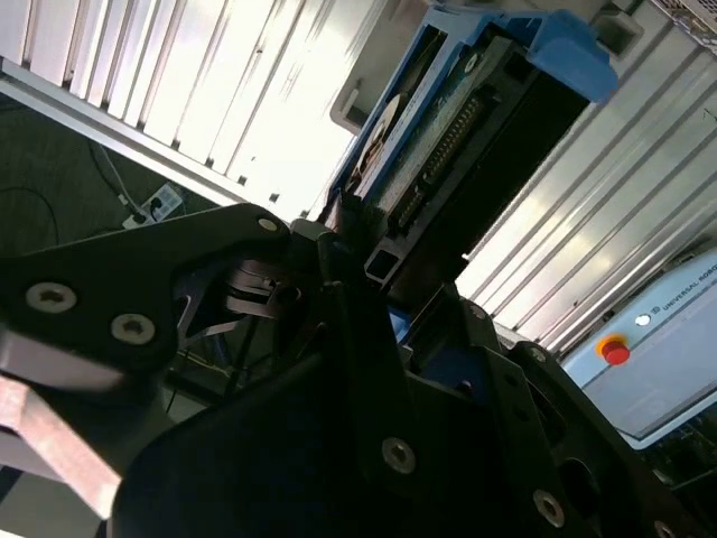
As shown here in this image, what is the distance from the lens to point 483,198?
121 mm

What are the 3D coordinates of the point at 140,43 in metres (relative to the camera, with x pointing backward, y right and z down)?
(-0.431, -0.213, -0.219)

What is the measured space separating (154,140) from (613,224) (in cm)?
52.7

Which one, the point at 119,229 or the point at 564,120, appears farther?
the point at 119,229

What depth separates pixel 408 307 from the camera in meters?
0.140

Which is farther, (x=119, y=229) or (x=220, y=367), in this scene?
(x=220, y=367)

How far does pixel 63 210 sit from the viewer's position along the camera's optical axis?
144.5 centimetres

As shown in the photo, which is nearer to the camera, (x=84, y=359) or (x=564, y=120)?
(x=84, y=359)

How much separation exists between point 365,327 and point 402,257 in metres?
0.044

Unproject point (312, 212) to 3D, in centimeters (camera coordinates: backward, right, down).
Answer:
(-52.2, -5.3, -6.2)

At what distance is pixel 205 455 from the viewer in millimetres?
61

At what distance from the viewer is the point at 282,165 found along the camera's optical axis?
1.615ft

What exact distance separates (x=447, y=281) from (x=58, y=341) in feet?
0.333

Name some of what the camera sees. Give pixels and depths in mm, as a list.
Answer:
- red button (613, 351): 533 mm

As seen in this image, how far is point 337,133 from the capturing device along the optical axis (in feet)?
1.544

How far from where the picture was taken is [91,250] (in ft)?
0.262

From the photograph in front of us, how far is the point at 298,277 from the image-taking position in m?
0.113

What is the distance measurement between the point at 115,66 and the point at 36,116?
3.714 ft
